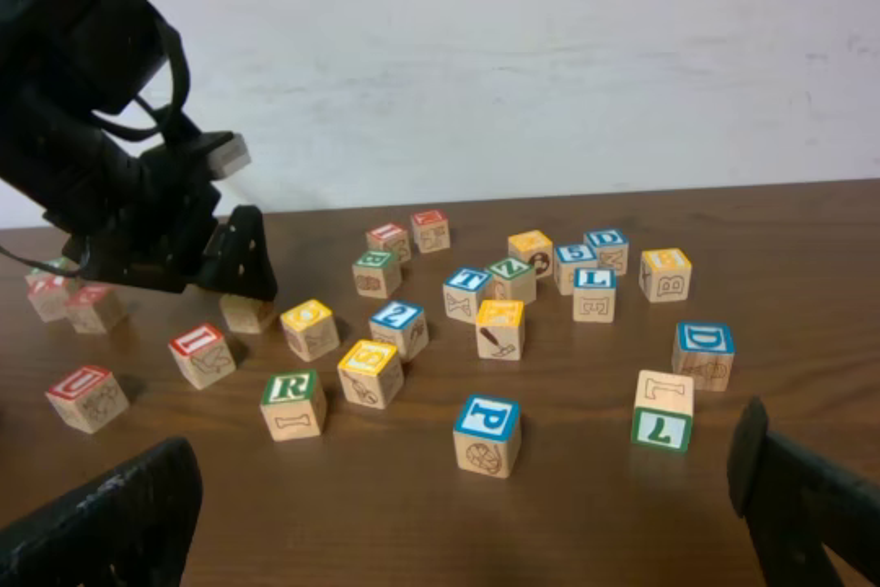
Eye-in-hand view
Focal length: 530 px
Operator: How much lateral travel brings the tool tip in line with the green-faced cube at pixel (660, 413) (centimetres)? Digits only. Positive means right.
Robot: 10.6
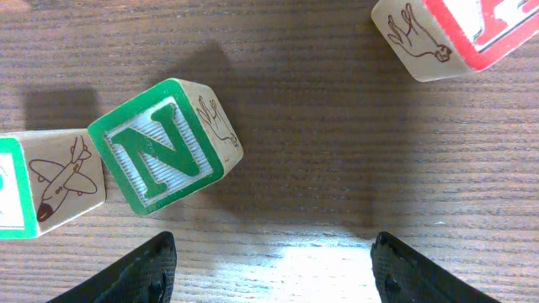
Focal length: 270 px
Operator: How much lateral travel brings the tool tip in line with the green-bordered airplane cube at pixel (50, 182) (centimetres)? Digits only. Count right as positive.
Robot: -6.6
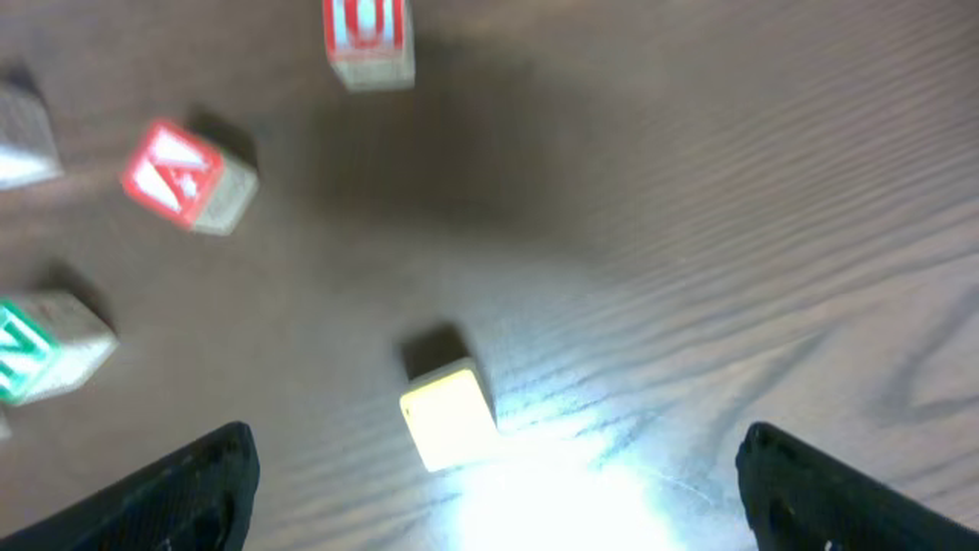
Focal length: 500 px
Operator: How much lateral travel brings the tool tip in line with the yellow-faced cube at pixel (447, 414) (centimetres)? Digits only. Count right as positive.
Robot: -1.7
